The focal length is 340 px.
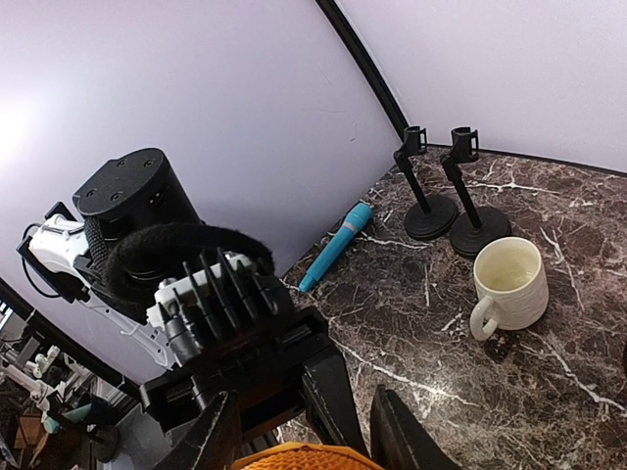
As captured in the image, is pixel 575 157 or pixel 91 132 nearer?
pixel 575 157

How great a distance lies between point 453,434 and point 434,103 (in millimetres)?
696

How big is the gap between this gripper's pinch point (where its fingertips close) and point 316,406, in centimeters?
5.2

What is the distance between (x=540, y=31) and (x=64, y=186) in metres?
0.93

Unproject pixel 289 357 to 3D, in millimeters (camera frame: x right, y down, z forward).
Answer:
(-7, 57, 150)

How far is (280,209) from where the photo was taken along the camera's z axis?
80.2cm

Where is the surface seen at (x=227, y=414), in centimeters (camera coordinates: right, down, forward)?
(-1.9, 4.5, 7.5)

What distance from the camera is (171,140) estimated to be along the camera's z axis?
65.0 centimetres

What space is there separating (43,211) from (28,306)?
0.23 m

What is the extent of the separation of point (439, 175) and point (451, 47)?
28.7 cm

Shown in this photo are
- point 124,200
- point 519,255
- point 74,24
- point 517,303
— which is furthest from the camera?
point 74,24

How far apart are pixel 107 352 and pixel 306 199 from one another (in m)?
0.63

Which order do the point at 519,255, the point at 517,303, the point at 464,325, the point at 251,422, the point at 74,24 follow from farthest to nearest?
the point at 74,24 → the point at 464,325 → the point at 519,255 → the point at 517,303 → the point at 251,422

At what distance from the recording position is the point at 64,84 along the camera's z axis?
51.3cm

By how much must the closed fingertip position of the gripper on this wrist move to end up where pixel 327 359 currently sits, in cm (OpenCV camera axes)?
(1.0, 0.5, 5.5)

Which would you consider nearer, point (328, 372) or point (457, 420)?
point (328, 372)

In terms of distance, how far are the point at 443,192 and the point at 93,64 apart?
2.554 feet

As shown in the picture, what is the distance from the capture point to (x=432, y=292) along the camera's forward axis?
1.669 ft

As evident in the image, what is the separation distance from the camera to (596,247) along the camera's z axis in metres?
0.36

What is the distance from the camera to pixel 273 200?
787 millimetres

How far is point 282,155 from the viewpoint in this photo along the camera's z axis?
0.77 m

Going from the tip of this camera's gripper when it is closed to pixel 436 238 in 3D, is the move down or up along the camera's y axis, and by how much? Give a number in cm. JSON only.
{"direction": "up", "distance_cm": 4.8}

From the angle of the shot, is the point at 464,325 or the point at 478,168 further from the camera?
the point at 478,168

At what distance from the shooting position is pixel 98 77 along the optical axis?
543 millimetres

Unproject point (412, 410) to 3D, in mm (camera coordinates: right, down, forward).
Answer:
(143, 230, 386)

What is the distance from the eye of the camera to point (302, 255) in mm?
860

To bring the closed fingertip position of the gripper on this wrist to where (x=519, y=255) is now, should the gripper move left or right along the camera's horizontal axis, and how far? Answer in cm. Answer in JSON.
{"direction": "right", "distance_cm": 28.0}
